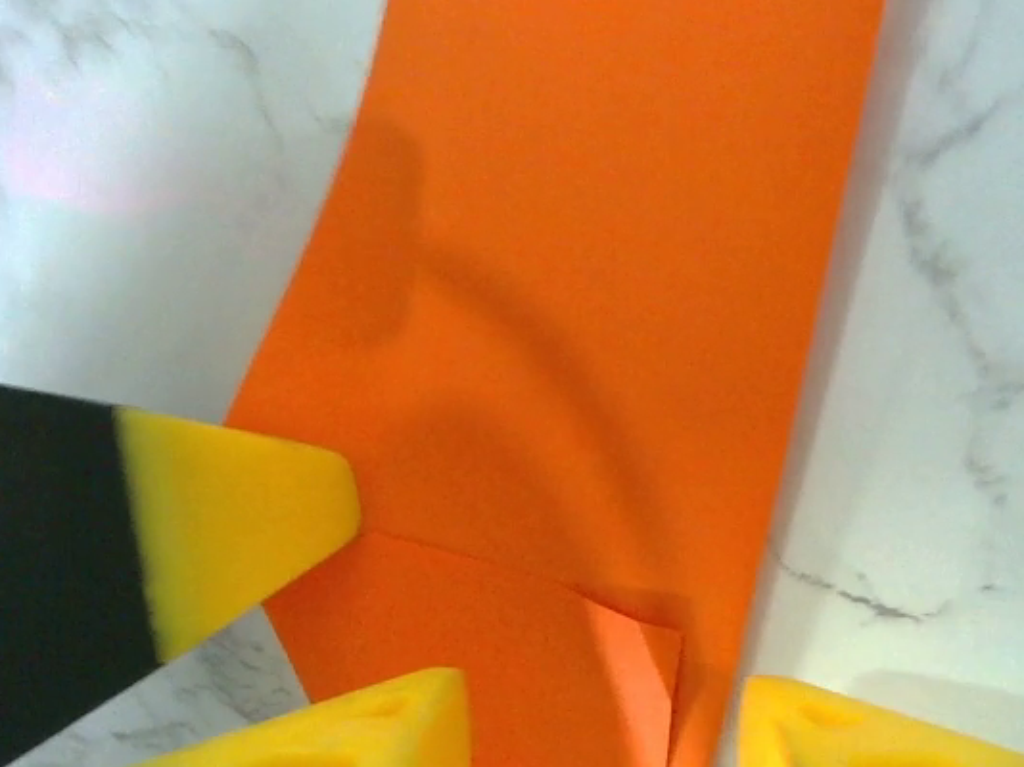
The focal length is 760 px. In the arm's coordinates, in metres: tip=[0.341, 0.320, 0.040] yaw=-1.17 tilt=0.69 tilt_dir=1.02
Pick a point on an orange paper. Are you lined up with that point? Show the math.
Orange paper: at (549, 309)
Where the gripper would land if it went straight down: (674, 673)
Gap right in the picture ≈ -0.021 m
Gap up in the picture ≈ 0.058 m
Picture right, in the arm's axes = (cos(yaw), sin(yaw)) = (cos(-1.17), sin(-1.17)) = (0.390, -0.921)
Picture up, in the arm's axes = (-sin(yaw), cos(yaw)) = (0.921, 0.390)
Move = gap right * picture right + gap up * picture up = -0.021 * (0.390, -0.921) + 0.058 * (0.921, 0.390) = (0.045, 0.042) m
Target = tip + move = (0.341, 0.320) + (0.045, 0.042) = (0.386, 0.362) m
Length of the move = sqrt(0.045^2 + 0.042^2) = 0.062 m
Lined up (within 0.02 m)? 0.062 >= 0.02, so no
